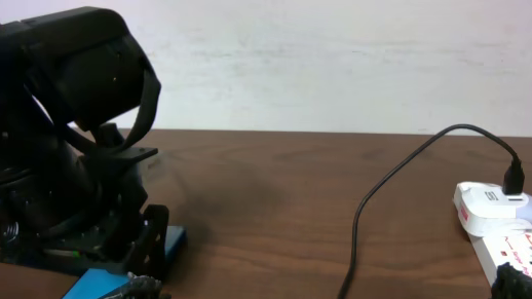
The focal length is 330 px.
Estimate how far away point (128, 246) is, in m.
0.252
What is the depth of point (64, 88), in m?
0.192
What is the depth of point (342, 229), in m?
0.380
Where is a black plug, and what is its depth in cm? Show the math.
Location: (515, 176)
Edges: (511, 194), (517, 160)
Size in pixels = √((517 - 511)² + (194 - 160)²) = 35 px
Physical size ≈ 3.4 cm
Distance = focal length × physical size / size in pixels = 330 × 3.4 / 35 = 32.1 cm
